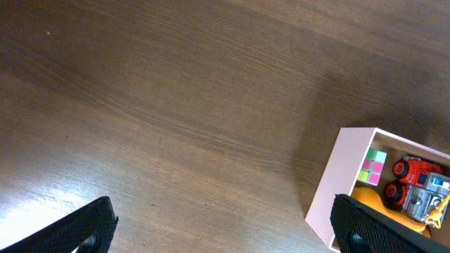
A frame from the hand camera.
Still short of the colour cube after the jaws advance 31 centimetres straight ahead?
=> no
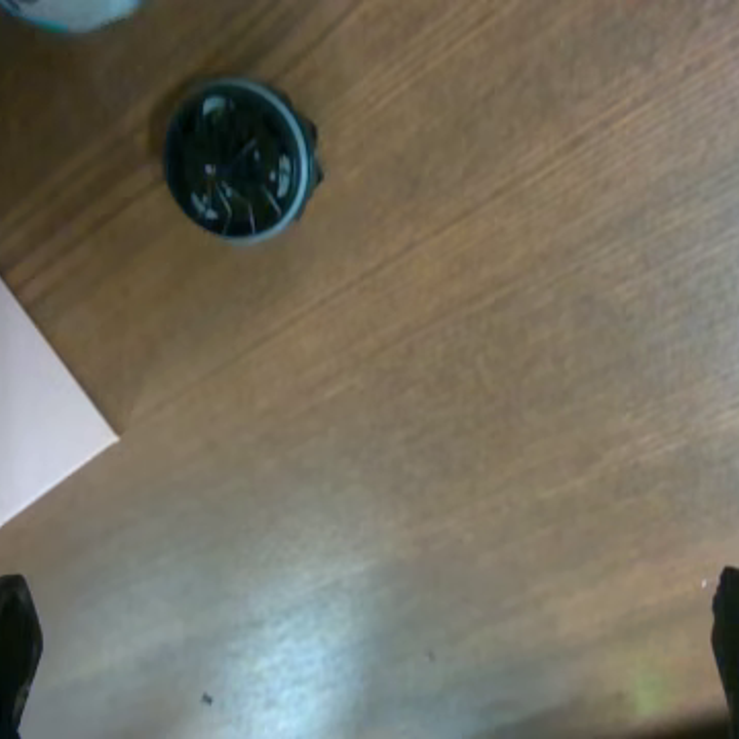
Still short of the small black wheel after the jaws advance 30 centimetres straight ahead?
=> no
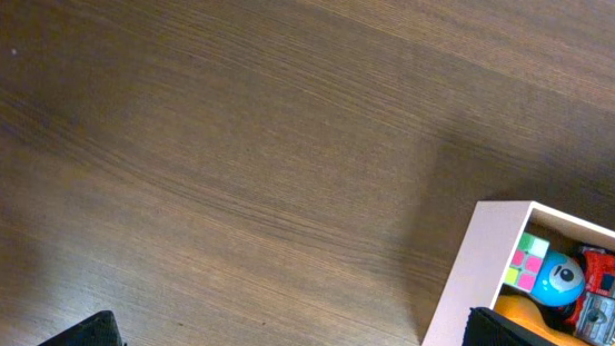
Still short of the blue ball toy after the jaws advance 40 centimetres straight ahead?
=> no
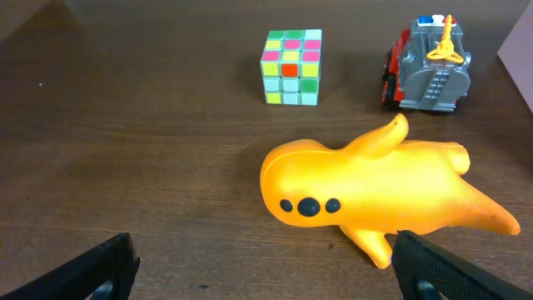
Still short of the toy truck after the jaws advance 9 centimetres straight ahead?
=> yes
